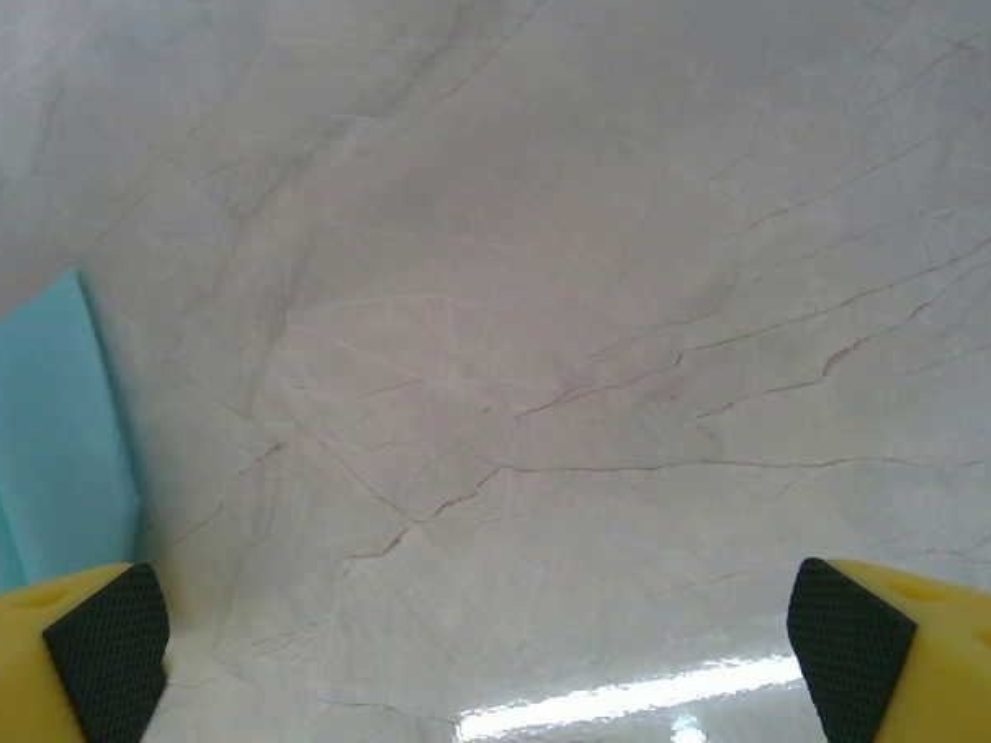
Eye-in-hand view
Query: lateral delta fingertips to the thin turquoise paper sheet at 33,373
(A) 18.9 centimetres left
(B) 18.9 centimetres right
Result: A
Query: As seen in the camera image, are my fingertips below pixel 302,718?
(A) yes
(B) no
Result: B
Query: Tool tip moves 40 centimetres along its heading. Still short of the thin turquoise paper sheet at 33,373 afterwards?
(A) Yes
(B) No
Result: B
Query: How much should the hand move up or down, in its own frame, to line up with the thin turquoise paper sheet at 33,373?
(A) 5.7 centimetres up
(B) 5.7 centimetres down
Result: B
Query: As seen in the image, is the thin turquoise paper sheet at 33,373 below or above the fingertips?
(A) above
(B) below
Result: A
